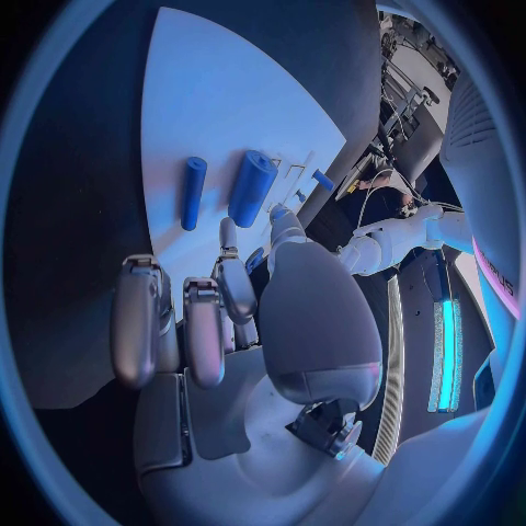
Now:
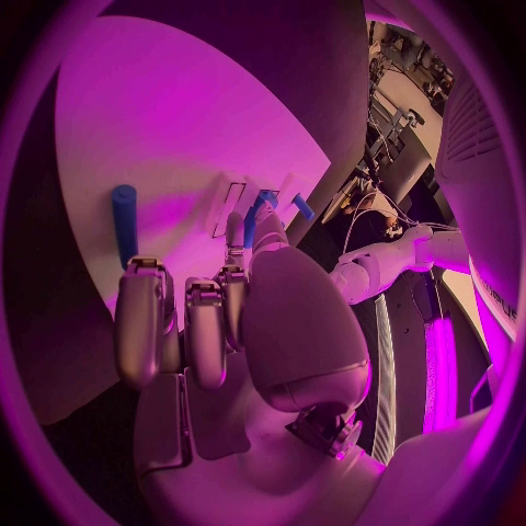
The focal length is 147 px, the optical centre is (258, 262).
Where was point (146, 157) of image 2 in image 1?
[209, 134]
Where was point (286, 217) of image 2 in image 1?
[307, 189]
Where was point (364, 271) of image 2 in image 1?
[377, 244]
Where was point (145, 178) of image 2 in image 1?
[205, 151]
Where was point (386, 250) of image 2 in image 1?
[398, 226]
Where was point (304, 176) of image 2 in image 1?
[322, 153]
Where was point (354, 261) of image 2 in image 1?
[368, 235]
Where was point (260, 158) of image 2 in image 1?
[289, 138]
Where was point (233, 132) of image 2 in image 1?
[272, 117]
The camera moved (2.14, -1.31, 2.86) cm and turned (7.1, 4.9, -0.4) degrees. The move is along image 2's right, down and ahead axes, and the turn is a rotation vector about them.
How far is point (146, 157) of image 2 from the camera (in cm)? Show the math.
Same point in image 1: (209, 134)
Lens distortion: too large to triangulate
Estimated depth ~ 5.9 cm
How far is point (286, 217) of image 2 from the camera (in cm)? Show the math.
Same point in image 1: (307, 189)
Lens distortion: too large to triangulate
Estimated depth ~ 29.3 cm
